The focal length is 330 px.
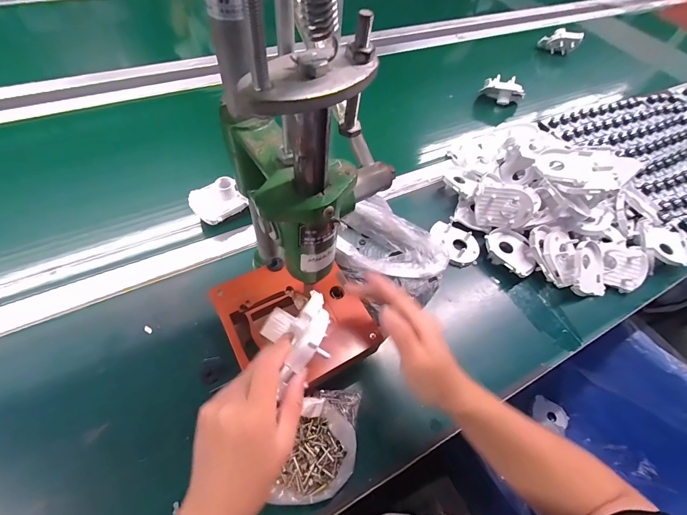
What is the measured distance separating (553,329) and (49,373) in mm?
650

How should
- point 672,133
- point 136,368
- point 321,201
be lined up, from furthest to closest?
1. point 672,133
2. point 136,368
3. point 321,201

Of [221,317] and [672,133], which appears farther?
[672,133]

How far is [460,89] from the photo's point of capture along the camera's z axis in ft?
2.614

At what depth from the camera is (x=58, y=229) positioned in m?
1.155

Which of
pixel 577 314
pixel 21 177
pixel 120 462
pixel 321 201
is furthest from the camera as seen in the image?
pixel 21 177

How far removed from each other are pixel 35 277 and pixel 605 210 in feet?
2.795

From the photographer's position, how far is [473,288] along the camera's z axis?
0.500 meters

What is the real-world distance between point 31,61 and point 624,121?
150.3 cm

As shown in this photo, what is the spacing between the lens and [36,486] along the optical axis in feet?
1.072

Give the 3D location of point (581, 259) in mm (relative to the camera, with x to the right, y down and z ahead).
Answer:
(356, 3, 491)

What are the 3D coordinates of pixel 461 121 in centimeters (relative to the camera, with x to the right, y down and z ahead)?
(29.6, -34.2, 82.6)

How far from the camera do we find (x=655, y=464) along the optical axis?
67.1 centimetres

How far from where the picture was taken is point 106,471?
1.092ft

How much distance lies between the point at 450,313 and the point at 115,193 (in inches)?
47.90

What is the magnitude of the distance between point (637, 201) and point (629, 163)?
0.071m

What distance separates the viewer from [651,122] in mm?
740

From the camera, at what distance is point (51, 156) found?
103.8 cm

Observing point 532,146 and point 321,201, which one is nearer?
point 321,201

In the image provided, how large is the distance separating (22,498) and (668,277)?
0.856 meters

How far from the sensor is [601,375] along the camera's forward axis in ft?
2.230

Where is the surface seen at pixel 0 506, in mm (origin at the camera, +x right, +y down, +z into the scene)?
(-334, 243, 320)

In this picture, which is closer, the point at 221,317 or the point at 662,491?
the point at 221,317
